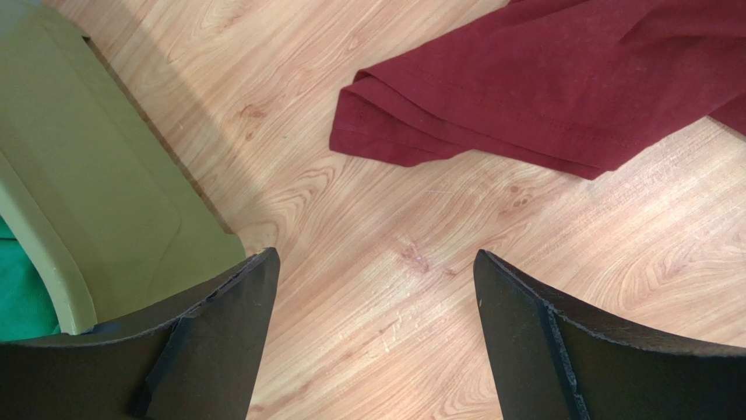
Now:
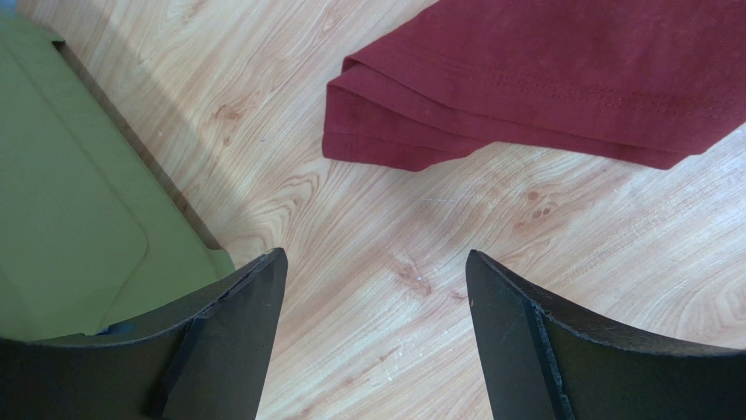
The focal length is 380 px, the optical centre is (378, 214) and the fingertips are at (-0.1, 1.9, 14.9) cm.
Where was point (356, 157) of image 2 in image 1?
[358, 152]
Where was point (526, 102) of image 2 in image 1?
[498, 121]
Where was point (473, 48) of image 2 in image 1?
[463, 76]
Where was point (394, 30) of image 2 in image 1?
[402, 54]
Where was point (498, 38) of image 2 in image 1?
[482, 71]
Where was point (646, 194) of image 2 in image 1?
[597, 189]
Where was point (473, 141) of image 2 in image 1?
[456, 147]
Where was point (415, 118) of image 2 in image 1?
[411, 124]
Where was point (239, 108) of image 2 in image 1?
[264, 108]
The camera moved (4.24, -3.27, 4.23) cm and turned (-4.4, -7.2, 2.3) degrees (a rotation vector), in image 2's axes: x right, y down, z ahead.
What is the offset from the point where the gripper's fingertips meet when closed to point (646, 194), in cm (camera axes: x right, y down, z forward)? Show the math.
Match in image 1: (597, 189)
Lens distortion: small
With the camera's turn undone = (597, 189) rotated by (4.4, 7.2, -2.3) degrees = (667, 145)
Shift in y = 145 - 194 = -49 px
Pixels from centre = 145 - 214 = -69 px
Depth = (focal length * move down - pixels from centre * move ahead) / shift = (380 * (-3.27) - (-69) * 4.23) / (-49) = (-1242.6 - (-291.87)) / (-49) = -950.73 / (-49) = 19.4 cm
Right of the camera: about 13.9 cm
Down from the camera: about -1.0 cm
From the fingertips = (right, down, depth) - fingertips = (13.9, -1.0, 19.4) - (-0.1, 1.9, 14.9) = (14.0, -2.9, 4.5) cm
Would closing now pinch that exact spot? no
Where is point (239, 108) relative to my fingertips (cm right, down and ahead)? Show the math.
Match in image 1: (264, 108)
Lens distortion: small
With the camera's turn undone = (264, 108) rotated by (4.4, 7.2, -2.3) degrees = (308, 83)
Shift in x = 308 - 239 = 69 px
Pixels from centre = 308 - 378 = -70 px
Depth = (focal length * move right - pixels from centre * move ahead) / shift = (380 * 4.24 - (-70) * 4.23) / 69 = (1611.2 - (-296.1)) / 69 = 1907.3 / 69 = 27.6 cm
Right of the camera = (x - centre x) * depth / focal length = (239 - 378) * 27.6 / 380 = -10.1 cm
Down from the camera = (y - centre y) * depth / focal length = (108 - 214) * 27.6 / 380 = -7.7 cm
From the fingertips = (right, down, depth) - fingertips = (-10.1, -7.7, 27.6) - (-0.1, 1.9, 14.9) = (-10.0, -9.6, 12.7) cm
Would closing now pinch that exact spot? no
